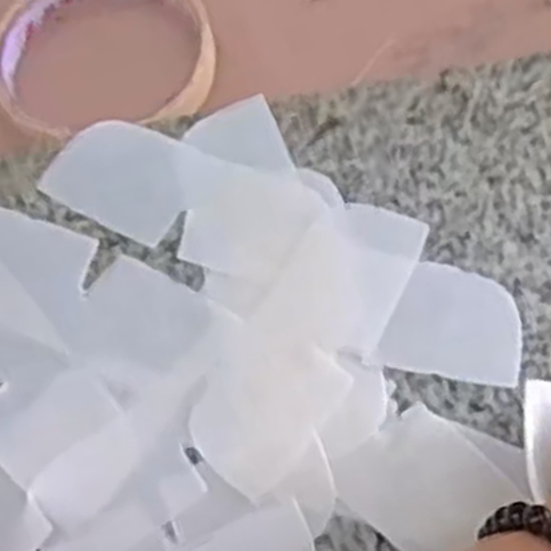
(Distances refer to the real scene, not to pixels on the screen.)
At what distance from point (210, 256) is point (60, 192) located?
0.061 m

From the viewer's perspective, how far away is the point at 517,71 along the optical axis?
1.235 feet

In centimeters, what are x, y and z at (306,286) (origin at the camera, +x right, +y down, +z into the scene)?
(1.1, 0.4, 34.6)

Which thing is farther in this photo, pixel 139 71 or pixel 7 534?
pixel 139 71

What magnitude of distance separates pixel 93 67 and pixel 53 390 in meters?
0.142

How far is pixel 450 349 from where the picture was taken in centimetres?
33.4

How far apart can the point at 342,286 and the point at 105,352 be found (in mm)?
82

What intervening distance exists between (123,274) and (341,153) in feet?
0.287

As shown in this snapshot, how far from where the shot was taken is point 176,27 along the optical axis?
42.5cm

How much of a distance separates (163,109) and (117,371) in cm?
10.9

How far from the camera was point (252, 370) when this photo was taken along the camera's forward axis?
1.105ft

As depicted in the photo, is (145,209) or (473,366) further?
(145,209)

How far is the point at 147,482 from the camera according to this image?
32.5 cm

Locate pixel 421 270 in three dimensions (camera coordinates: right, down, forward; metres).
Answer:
(0.050, -0.002, 0.347)

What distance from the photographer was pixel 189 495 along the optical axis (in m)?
0.322

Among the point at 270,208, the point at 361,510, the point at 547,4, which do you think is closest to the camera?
the point at 361,510

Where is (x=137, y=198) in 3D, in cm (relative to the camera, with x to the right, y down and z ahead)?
(-4.8, -2.7, 36.9)

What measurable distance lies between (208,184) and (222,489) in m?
0.109

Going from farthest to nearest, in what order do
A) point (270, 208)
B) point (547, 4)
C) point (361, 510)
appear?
point (547, 4) → point (270, 208) → point (361, 510)

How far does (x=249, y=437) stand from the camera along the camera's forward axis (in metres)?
0.327

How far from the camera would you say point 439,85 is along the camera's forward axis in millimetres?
376

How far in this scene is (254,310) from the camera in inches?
13.60

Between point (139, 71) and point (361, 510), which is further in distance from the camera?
point (139, 71)
